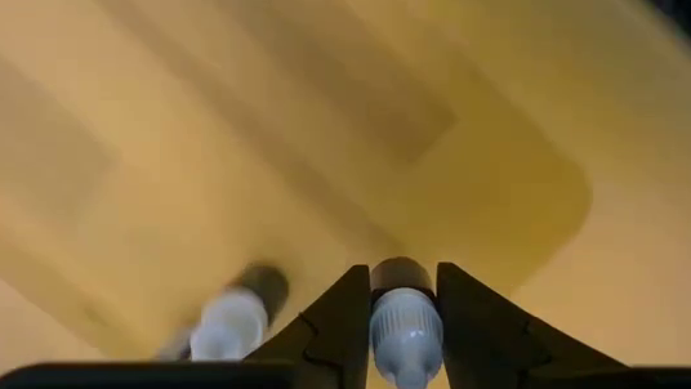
Roughly how far is the spot at pixel [125, 150] from the small food coloring bottle near [404, 314] in the actual scene, in m?
~0.112 meters
Please give distance of the spot at pixel [258, 35] from the spot at pixel [1, 104]. Answer in m.
~0.092 meters
Depth of the spot at pixel [1, 104] from the viewer, in m?
~0.147 meters
